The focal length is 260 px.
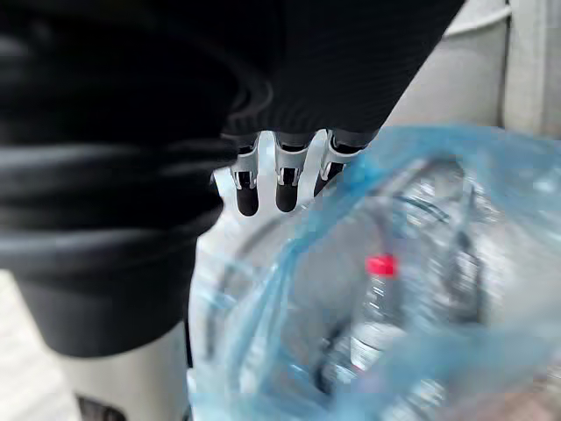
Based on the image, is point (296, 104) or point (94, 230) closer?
point (94, 230)

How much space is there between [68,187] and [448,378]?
228 mm

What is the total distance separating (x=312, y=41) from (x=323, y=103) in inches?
0.92

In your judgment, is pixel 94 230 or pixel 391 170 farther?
pixel 391 170

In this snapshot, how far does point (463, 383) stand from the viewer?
0.569 feet

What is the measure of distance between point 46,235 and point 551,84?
0.445 meters

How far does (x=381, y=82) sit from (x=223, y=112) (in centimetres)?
4.3

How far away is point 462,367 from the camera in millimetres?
175

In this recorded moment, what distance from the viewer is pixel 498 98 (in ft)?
1.024

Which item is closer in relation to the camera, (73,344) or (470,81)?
(73,344)

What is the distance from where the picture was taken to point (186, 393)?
0.072m

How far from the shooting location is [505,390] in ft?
0.579

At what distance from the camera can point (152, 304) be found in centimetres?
5.7

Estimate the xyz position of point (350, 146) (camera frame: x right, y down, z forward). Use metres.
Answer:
(0.035, -0.034, 0.120)

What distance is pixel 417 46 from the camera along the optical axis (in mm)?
61

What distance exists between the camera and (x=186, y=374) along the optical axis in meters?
0.072

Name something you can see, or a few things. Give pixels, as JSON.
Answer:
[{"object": "bottle", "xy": [376, 308]}]

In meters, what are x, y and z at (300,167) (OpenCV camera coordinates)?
(0.015, -0.030, 0.150)
